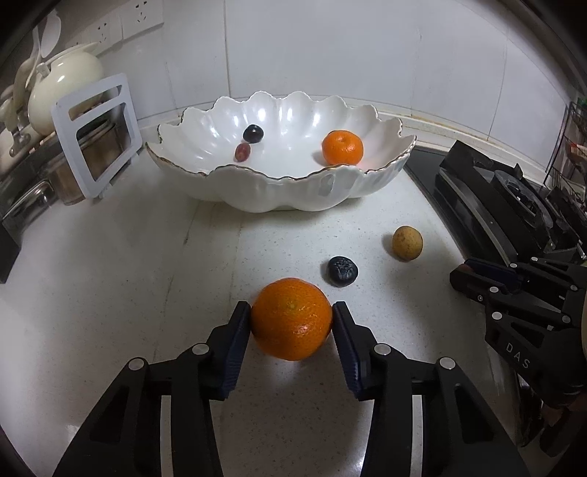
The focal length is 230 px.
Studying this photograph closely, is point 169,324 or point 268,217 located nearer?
point 169,324

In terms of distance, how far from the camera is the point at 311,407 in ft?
0.336

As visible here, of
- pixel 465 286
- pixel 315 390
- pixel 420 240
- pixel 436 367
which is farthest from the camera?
pixel 420 240

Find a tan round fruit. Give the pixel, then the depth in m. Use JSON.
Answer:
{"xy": [407, 243], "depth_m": 0.158}

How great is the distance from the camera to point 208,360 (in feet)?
0.237

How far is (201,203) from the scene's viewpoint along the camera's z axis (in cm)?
21.8

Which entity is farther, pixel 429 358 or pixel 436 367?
pixel 429 358

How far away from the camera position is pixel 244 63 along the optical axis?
0.274 m

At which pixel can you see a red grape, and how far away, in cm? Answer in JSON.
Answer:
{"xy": [242, 151], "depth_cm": 25.0}

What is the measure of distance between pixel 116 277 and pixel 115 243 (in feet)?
0.163

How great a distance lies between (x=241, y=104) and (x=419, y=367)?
14.68 inches

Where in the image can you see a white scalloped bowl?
[279, 177]

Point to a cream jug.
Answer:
(62,88)

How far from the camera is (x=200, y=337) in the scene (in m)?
0.129

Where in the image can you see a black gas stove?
(495, 206)

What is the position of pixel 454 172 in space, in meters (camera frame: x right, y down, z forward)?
(0.218, -0.103, 0.232)

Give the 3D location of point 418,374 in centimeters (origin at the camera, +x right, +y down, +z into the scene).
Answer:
(4.7, 4.6, 6.4)

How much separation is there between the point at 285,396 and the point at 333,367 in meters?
0.033

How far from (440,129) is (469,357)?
44.0 cm

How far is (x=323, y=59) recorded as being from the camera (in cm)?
27.3

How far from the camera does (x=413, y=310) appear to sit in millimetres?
140

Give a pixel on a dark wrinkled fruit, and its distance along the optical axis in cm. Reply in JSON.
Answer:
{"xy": [342, 270], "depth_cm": 14.8}

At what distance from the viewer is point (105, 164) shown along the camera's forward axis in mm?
253
